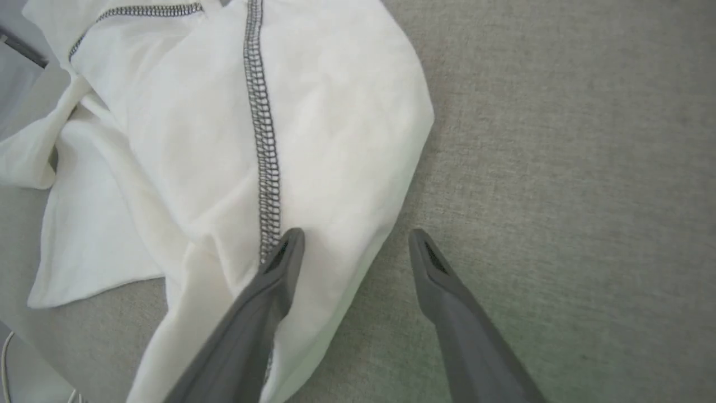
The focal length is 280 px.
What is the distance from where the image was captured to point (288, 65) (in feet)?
0.412

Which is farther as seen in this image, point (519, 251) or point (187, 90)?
point (187, 90)

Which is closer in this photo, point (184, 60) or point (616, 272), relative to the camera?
point (616, 272)

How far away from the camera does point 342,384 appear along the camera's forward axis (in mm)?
112

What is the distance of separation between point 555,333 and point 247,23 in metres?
0.192

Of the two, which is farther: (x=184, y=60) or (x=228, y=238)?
(x=184, y=60)

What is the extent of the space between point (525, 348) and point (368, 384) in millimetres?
61

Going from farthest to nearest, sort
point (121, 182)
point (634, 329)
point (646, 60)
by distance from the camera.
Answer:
1. point (121, 182)
2. point (646, 60)
3. point (634, 329)

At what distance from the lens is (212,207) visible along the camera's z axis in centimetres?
11.9

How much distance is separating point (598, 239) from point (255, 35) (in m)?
0.173

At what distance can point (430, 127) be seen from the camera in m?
0.127

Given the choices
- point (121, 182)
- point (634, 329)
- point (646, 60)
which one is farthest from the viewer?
point (121, 182)

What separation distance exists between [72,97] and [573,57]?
0.323m

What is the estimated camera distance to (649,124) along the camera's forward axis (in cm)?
11.2

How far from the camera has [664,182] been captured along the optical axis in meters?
0.103

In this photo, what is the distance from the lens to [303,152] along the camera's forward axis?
12.2cm

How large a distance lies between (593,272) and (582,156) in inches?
1.90

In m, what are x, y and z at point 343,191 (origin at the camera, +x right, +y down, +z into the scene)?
(-0.006, -0.004, 0.117)

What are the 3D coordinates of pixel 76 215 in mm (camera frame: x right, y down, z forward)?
(-198, 10, 188)

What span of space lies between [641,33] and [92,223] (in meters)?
0.337

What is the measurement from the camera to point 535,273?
0.105m

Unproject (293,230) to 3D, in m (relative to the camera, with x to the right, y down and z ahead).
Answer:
(-0.025, 0.011, 0.108)

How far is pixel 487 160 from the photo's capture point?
0.404 feet
